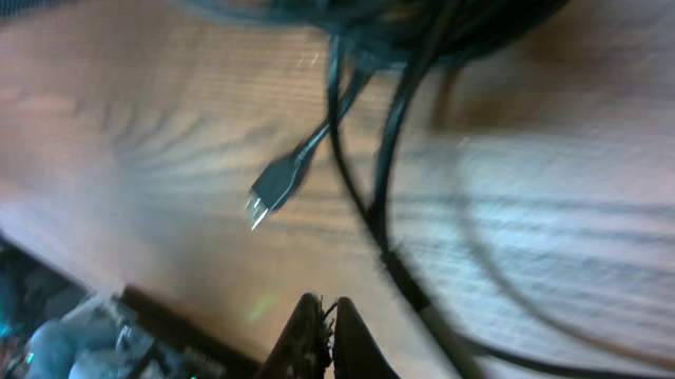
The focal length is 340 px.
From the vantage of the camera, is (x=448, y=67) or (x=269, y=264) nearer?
(x=448, y=67)

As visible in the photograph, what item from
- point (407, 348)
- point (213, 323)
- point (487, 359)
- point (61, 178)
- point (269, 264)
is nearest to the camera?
point (487, 359)

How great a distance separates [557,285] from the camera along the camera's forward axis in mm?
122

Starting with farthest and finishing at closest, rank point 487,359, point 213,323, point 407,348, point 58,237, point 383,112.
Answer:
point 58,237 > point 213,323 > point 407,348 > point 487,359 > point 383,112

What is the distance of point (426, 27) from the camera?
0.353 ft

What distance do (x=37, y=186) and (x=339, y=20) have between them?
418 mm

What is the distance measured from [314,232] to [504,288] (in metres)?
0.09

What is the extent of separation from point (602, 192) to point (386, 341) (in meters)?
0.13

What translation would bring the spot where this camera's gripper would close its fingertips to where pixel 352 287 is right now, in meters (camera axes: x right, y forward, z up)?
(0.010, 0.083, -0.017)

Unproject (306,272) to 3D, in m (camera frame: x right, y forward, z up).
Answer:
(-0.016, 0.192, -0.047)

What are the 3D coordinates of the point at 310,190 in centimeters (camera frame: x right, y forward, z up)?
(-1.1, 16.3, -0.1)

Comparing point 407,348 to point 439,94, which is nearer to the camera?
point 439,94

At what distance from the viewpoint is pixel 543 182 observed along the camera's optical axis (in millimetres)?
110

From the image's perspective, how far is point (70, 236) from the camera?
0.39 meters

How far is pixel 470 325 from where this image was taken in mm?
150

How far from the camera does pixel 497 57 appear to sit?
0.10 m

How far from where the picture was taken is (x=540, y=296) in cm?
12.7

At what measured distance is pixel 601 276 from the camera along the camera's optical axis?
11.3 centimetres

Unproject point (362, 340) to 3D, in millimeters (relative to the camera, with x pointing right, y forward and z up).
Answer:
(5, 67, -30)

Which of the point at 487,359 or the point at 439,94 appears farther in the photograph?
the point at 487,359

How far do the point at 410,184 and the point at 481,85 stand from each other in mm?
44

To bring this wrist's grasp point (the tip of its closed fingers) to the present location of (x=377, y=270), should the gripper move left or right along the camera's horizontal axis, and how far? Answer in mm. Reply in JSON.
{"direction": "right", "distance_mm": 20}

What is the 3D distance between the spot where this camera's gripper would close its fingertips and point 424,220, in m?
0.06

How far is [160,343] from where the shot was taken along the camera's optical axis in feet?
0.98

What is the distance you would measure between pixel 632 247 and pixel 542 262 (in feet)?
0.08

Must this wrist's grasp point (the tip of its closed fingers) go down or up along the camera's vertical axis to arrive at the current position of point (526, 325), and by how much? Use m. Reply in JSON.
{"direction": "down", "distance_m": 0.020}

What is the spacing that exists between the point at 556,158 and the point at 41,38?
30.8cm
